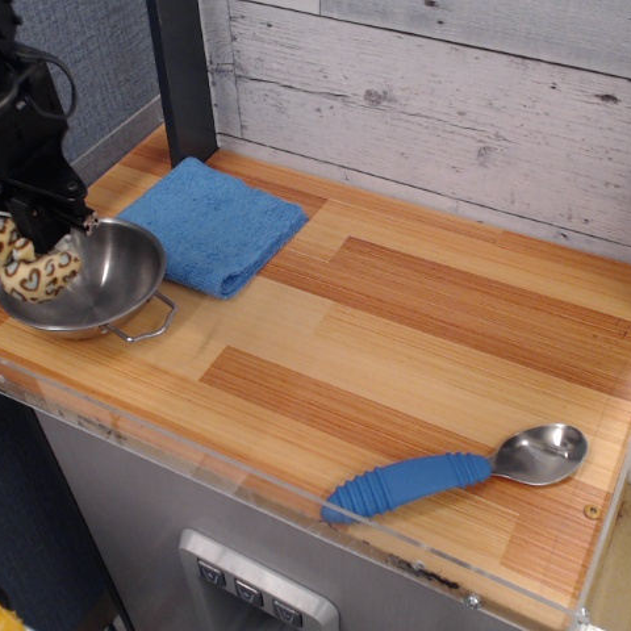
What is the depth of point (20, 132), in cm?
39.4
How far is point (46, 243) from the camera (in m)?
0.439
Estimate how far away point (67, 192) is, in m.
0.396
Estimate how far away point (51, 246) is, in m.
0.455
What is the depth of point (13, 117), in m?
0.386
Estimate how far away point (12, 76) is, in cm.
37.5
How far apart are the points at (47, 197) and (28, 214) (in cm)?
1.3
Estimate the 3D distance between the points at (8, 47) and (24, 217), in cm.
9.2
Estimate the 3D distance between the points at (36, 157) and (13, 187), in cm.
2.5
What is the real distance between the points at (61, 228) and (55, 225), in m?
0.006
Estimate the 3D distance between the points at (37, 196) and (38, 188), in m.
0.015
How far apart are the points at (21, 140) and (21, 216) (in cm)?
4.3
